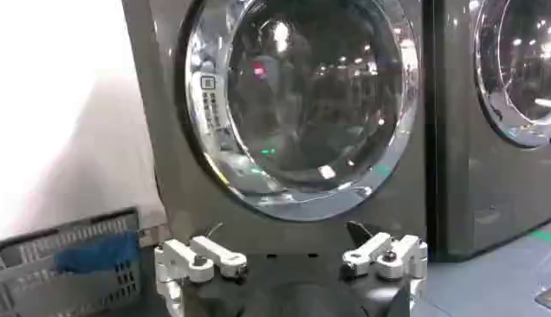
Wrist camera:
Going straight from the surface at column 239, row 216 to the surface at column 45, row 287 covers 63.5 centimetres.
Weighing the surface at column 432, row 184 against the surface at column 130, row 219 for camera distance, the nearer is the surface at column 432, row 184.
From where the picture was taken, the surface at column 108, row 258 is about 80.7 centimetres away.
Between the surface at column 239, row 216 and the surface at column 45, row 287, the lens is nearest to the surface at column 239, row 216.
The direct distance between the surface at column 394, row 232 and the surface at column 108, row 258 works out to 81.8 centimetres.
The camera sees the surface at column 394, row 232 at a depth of 80.6 centimetres.
